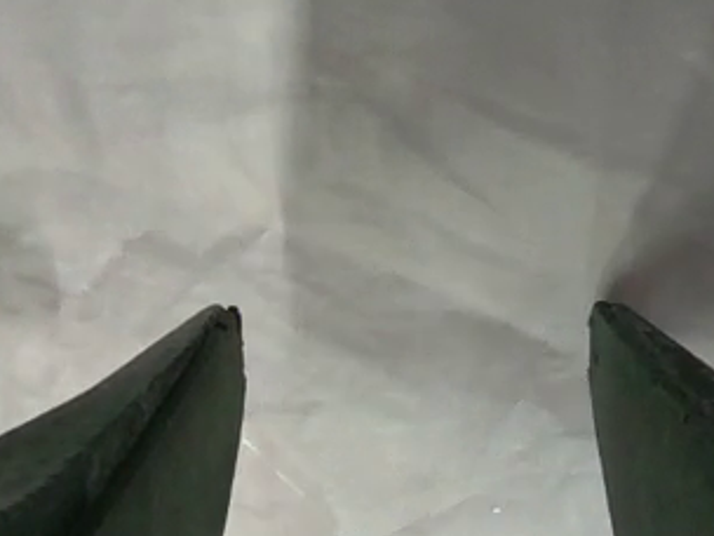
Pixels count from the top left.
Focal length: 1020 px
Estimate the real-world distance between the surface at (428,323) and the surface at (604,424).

My estimate is 33 millimeters.

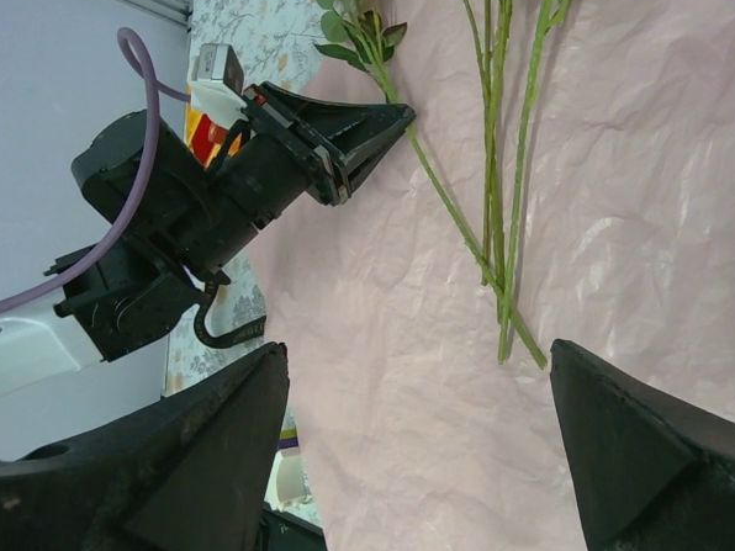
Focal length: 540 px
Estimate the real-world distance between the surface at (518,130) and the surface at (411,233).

My estimate is 125 millimeters.

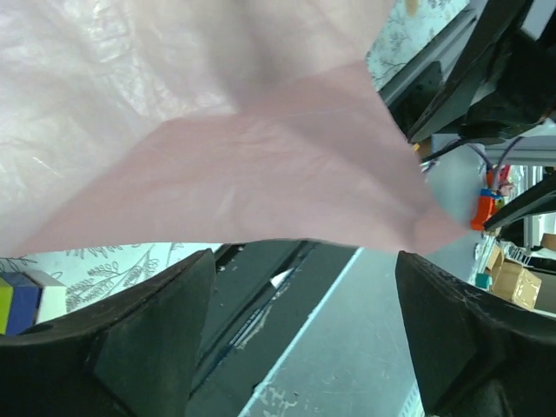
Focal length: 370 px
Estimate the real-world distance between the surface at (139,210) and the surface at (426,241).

My estimate is 170 millimeters.

